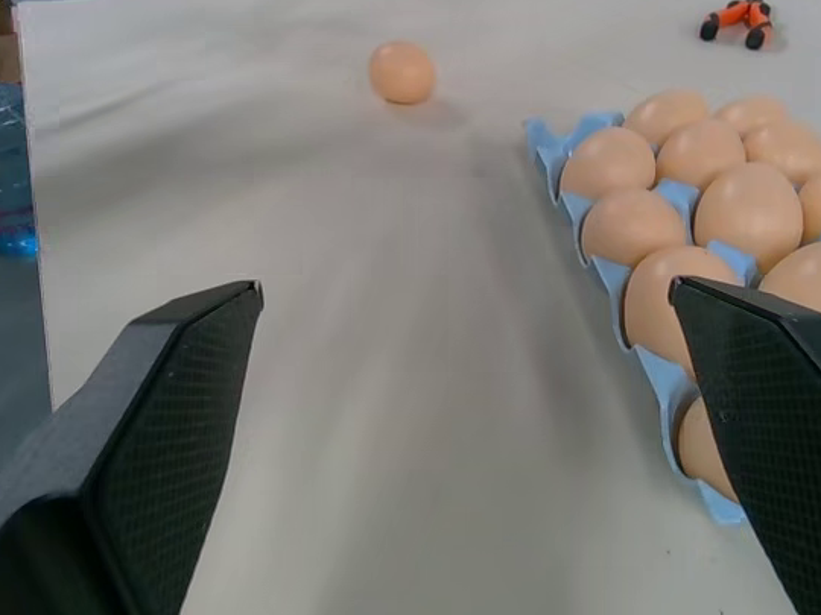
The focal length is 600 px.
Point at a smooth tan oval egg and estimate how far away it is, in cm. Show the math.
Pixel: (633, 223)
Edge pixels: (583, 246), (672, 207)
Size in the image = √((672 - 583)² + (246 - 207)²) = 97 px
Real size ≈ 3.8 cm
Distance = focal length · real size / size in the image = 600 · 3.8 / 97 = 23.5 cm
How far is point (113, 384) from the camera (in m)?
0.065
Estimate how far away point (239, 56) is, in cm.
49.5
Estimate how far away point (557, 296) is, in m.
0.263
